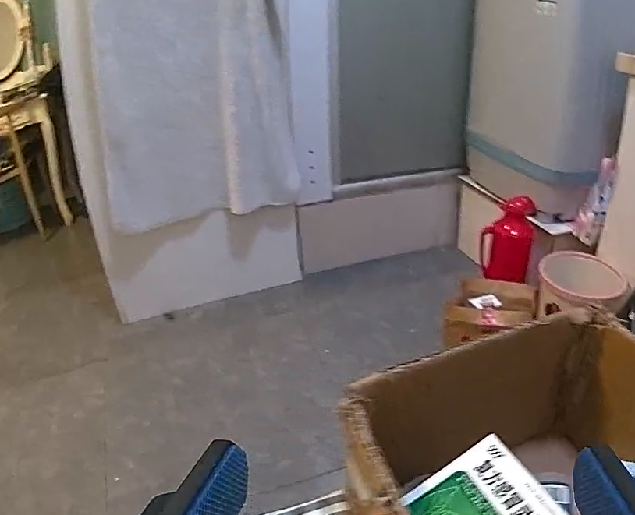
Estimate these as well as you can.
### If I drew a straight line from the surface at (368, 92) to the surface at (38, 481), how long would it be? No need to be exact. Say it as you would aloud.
one hundred thirty-nine centimetres

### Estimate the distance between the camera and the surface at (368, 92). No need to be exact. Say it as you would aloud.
one hundred forty-one centimetres

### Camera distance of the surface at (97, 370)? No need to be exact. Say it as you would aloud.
one hundred twenty-six centimetres

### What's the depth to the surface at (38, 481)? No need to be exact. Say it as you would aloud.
ninety-two centimetres

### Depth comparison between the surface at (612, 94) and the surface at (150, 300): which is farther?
the surface at (150, 300)

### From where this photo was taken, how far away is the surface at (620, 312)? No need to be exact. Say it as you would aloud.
ninety centimetres

